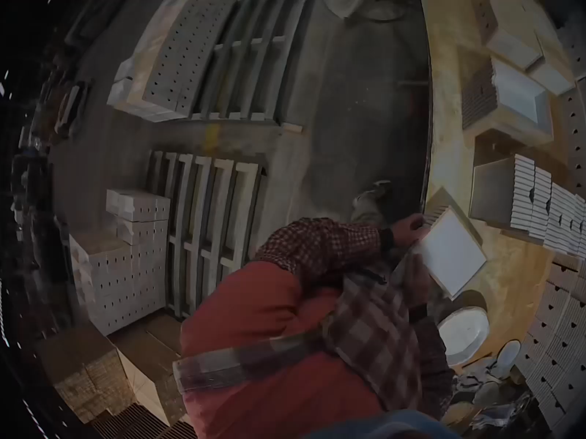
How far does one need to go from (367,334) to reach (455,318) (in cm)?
41.0

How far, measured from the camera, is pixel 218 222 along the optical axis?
1245 mm

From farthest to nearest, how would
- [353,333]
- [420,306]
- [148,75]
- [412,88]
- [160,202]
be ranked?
1. [160,202]
2. [412,88]
3. [148,75]
4. [420,306]
5. [353,333]

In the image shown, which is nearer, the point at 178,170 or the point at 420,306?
the point at 420,306

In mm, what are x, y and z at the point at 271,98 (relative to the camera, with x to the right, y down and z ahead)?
(-117, -633, 1062)

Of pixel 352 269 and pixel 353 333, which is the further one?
pixel 352 269

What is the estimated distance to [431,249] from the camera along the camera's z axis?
0.41 metres

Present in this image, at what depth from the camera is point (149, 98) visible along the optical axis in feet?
2.95

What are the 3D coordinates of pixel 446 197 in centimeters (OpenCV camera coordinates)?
(36.9, -5.2, 45.2)

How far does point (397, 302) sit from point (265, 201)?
101.2 cm

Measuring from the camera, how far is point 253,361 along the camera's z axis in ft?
0.47

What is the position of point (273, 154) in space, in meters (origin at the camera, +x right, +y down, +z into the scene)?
(-0.115, -0.370, 1.238)

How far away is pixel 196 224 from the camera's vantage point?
1.30 m

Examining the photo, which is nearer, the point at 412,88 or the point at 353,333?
the point at 353,333

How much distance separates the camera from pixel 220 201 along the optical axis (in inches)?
48.58

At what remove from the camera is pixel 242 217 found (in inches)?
47.02

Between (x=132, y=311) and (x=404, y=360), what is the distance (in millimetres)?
1537

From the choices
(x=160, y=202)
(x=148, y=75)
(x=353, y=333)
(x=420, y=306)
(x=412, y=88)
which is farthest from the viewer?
(x=160, y=202)

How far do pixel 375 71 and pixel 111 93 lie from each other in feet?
5.20

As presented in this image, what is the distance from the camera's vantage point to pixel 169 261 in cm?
143.1

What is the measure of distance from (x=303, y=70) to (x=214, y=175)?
0.86 metres

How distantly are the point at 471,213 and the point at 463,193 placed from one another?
5.6 centimetres

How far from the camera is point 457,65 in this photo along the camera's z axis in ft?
1.26
